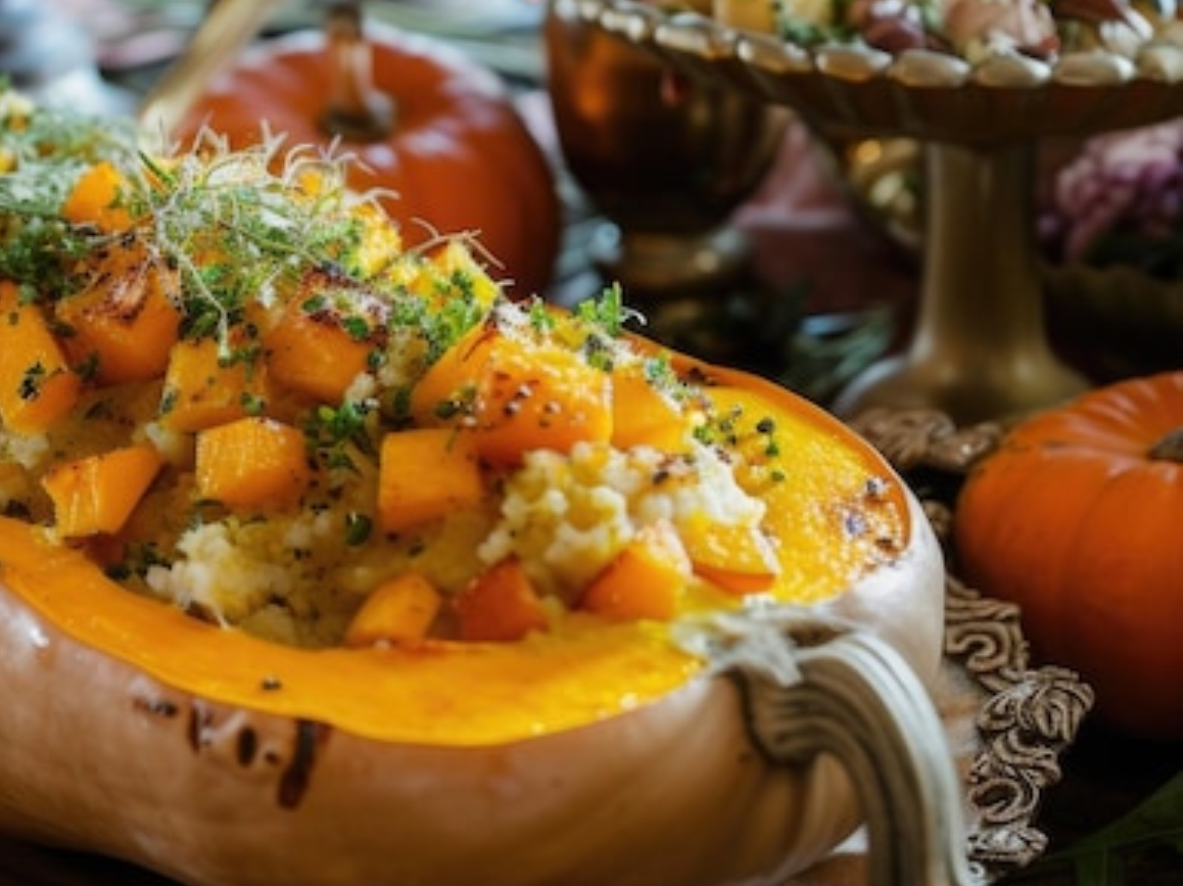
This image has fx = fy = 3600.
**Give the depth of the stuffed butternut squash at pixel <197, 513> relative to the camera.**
0.596 m.

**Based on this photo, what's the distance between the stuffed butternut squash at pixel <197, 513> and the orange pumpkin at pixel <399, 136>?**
0.290 m.

